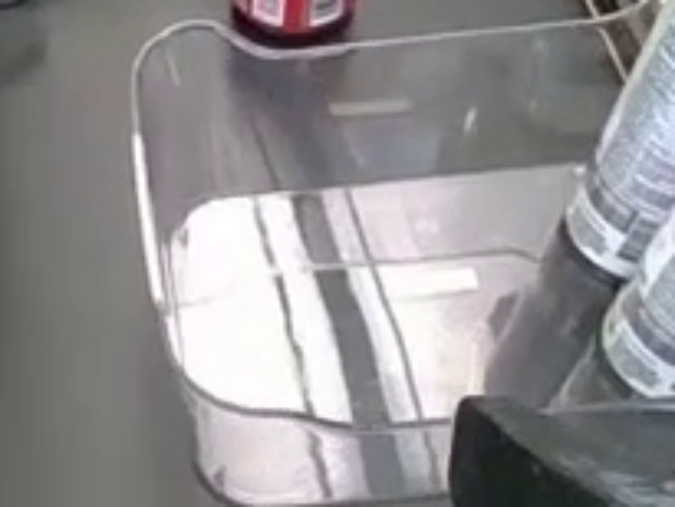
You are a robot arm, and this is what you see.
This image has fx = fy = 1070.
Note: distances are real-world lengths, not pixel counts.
From the point at (567, 8) to the point at (83, 47) it is 25.0 centimeters.
The distance from the camera to the point at (238, 288) comes out to 47.7 centimeters.
Measured point to point, the point at (429, 67) and the point at (561, 37) are 5.2 centimeters apart.
From the look of it, the point at (429, 67) is 46.9 centimeters from the camera.
The distance between the lens and the point at (83, 47) is 55.6 centimeters.
Along the camera's viewing axis, the point at (202, 241) is 48.9 centimeters out.
